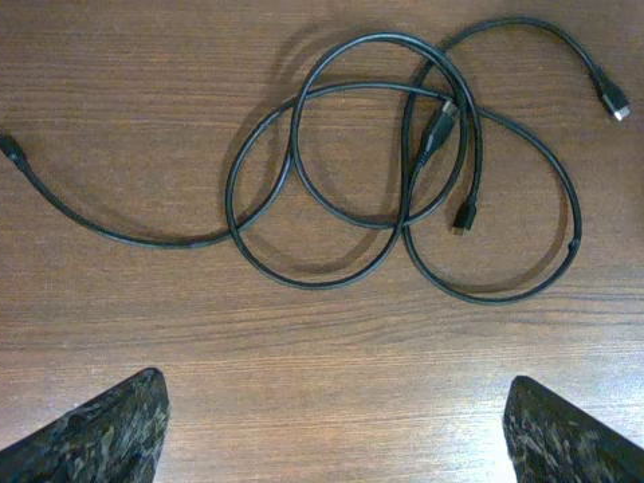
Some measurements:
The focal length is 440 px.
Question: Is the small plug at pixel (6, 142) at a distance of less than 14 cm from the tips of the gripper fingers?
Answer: Nope

